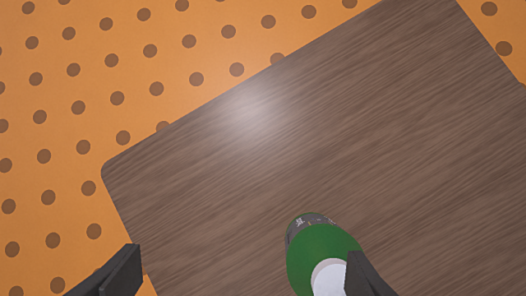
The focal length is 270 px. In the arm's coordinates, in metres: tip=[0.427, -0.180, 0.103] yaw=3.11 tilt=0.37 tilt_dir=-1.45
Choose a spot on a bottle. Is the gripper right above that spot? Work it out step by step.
Bottle: pixel (317, 255)
Going straight down, the gripper lands at: (264, 219)
Error right in the picture: about 0.044 m
Error up in the picture: about -0.007 m
Picture right, in the arm's axes = (cos(yaw), sin(yaw)) = (cos(3.11), sin(3.11)) = (-1.000, 0.032)
Picture up, in the arm's axes = (-sin(yaw), cos(yaw)) = (-0.032, -1.000)
Move = error right * picture right + error up * picture up = 0.044 * (-1.000, 0.032) + (-0.007) * (-0.032, -1.000) = (-0.044, 0.008) m
New position = tip + move = (0.427, -0.180) + (-0.044, 0.008) = (0.383, -0.172) m
Distance to move = sqrt((-0.044)^2 + 0.008^2) = 0.045 m
Lined up (within 0.02 m)? 0.045 >= 0.02, so no
